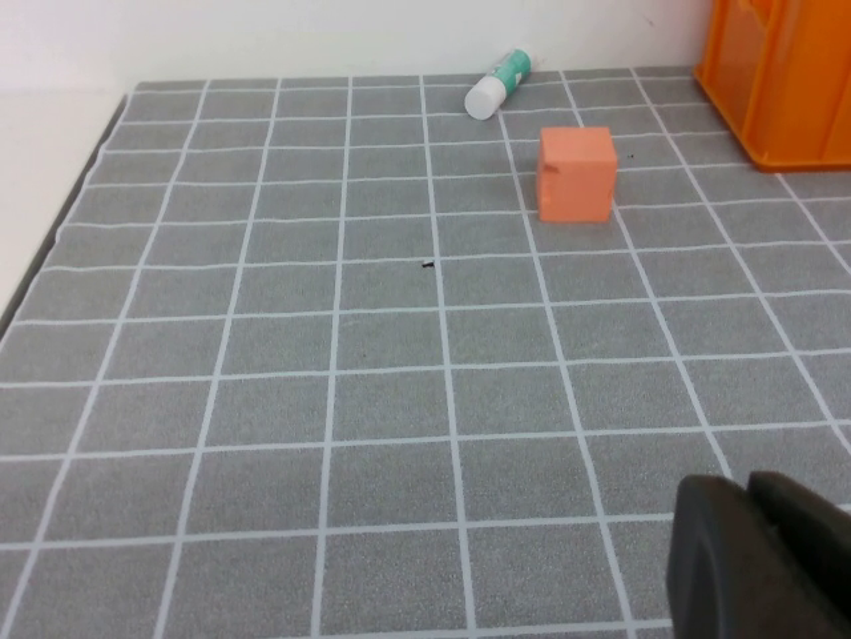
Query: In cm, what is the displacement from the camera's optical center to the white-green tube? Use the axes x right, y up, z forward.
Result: (5.1, 16.2, 53.2)
